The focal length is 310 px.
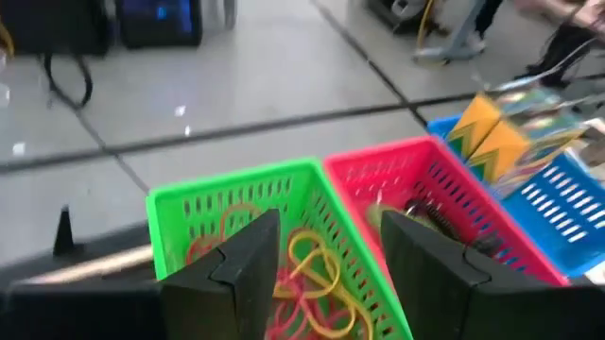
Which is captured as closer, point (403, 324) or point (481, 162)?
point (403, 324)

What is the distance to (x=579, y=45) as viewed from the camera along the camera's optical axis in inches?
83.05

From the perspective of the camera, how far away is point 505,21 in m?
3.59

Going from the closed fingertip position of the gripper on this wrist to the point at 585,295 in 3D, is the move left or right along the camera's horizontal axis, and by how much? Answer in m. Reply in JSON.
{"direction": "right", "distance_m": 0.024}

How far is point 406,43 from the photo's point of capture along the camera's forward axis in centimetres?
280.5

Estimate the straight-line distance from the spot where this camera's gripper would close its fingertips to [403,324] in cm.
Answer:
9.0

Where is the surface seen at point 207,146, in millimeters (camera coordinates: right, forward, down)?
(-508, 1595, -136)

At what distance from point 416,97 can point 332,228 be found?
2274 mm

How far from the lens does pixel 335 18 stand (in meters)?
2.89

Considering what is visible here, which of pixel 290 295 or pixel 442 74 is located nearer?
pixel 290 295

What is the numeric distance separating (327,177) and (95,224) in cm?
134.9

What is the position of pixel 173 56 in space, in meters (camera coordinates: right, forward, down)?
(-0.893, 2.066, -0.794)

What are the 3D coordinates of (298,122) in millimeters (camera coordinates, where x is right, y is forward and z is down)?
(-41, 1847, -305)

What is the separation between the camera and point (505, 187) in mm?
266

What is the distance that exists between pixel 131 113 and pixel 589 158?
185.7 centimetres

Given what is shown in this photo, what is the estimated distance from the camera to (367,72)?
2359 mm

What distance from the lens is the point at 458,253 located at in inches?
2.79

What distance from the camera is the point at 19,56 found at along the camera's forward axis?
68.33 inches

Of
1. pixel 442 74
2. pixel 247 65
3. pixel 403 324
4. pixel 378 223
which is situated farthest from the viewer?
pixel 442 74

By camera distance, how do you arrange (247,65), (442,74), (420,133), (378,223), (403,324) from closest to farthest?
(403,324), (378,223), (420,133), (247,65), (442,74)

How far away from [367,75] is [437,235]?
95.44 inches

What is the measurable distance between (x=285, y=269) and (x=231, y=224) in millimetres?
50

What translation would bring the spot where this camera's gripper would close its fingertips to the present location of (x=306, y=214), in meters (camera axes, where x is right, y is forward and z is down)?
(-0.009, 0.126, 0.013)

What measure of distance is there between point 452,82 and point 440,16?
90.3 centimetres

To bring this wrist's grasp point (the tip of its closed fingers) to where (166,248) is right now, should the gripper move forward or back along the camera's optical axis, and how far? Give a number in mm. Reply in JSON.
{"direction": "forward", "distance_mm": 66}

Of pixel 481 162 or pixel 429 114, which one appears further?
pixel 429 114

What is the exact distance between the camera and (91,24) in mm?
1743
